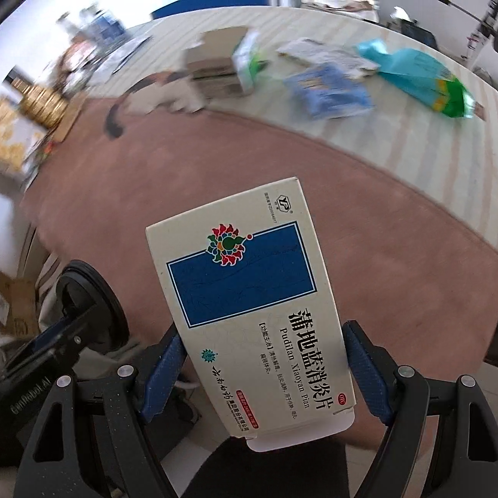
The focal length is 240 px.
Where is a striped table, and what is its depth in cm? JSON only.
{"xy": [400, 126], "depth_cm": 21.9}
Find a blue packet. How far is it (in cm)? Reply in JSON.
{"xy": [327, 92], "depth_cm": 22.6}
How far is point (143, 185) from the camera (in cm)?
25.2
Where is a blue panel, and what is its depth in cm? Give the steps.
Location: (252, 302)
Endpoints: (177, 295), (306, 256)
Apparent span = sqrt((306 - 177)^2 + (295 - 256)^2) = 135 px
Actual span: about 5.6 cm
Distance = focal length * actual span / apparent span = 240 * 5.6 / 135 = 10.0 cm
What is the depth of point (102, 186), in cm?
26.7
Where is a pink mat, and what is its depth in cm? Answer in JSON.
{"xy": [267, 168], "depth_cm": 23.0}
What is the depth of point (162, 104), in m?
0.278
